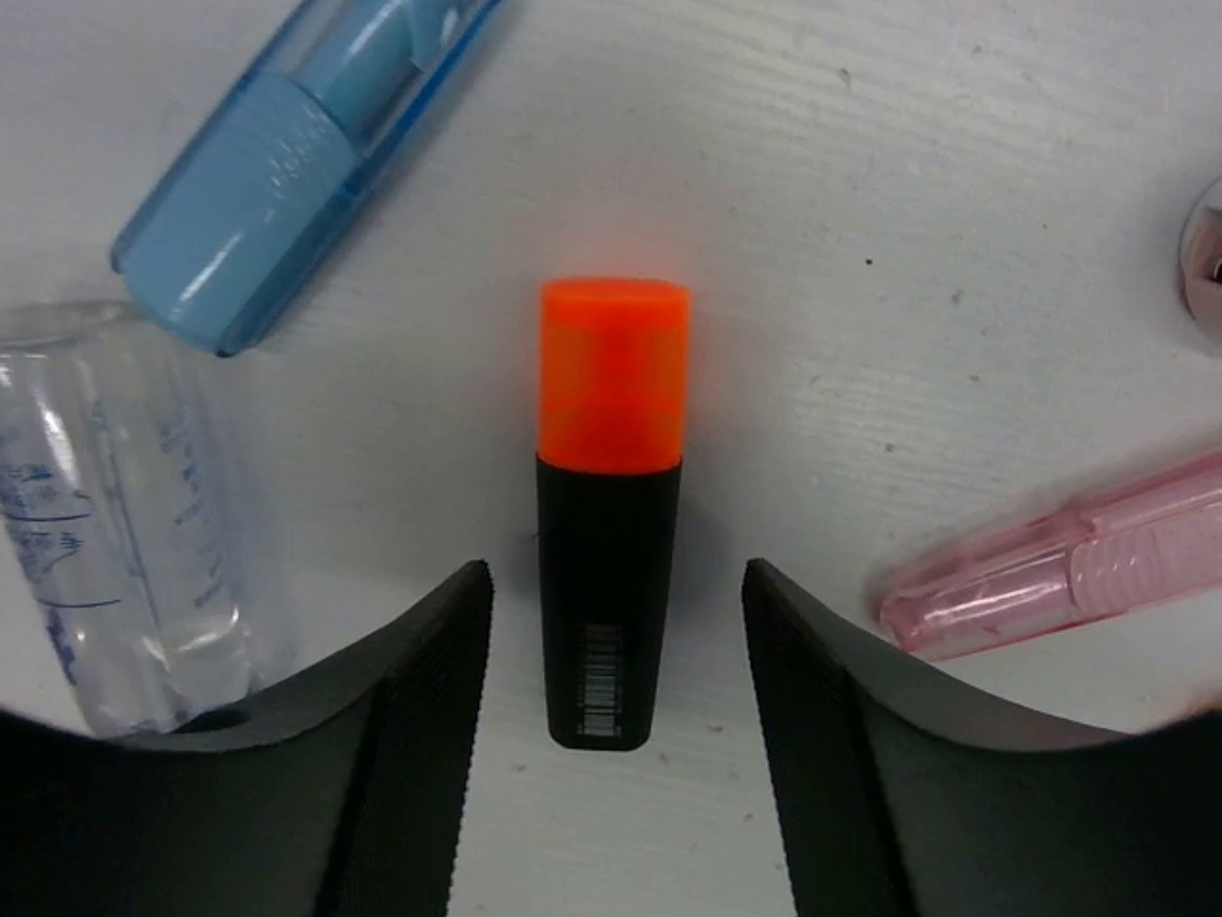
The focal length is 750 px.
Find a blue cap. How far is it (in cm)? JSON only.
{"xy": [243, 218], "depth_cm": 12.0}
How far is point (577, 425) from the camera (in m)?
0.132
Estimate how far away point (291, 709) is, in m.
0.079
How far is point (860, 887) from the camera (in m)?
0.079
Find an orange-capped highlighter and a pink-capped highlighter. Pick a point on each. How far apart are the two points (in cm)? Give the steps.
Orange-capped highlighter: pixel (613, 392), depth ~ 12.9 cm
Pink-capped highlighter: pixel (1131, 545), depth ~ 14.4 cm
Offset across the image ~ 10.4 cm
Depth offset = 14.4 - 12.9 = 1.5 cm
Total distance = sqrt(offset across the image**2 + depth offset**2) = sqrt(10.4**2 + 1.5**2) = 10.5 cm
